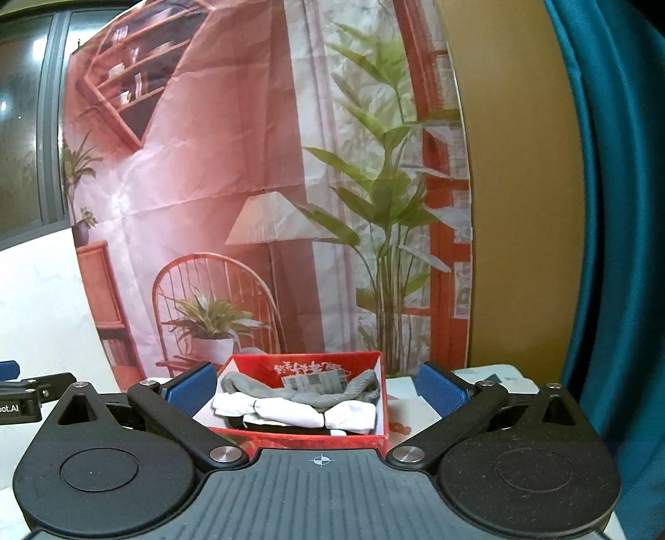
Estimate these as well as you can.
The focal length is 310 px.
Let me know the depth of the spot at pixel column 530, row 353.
69.9 centimeters.
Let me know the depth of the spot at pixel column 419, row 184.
67.1 centimeters.
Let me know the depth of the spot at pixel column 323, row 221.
73.4 centimeters.
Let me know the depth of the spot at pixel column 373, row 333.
81.0 centimeters.
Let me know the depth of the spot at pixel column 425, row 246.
71.7 centimeters.
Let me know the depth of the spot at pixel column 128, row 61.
63.1 centimeters.
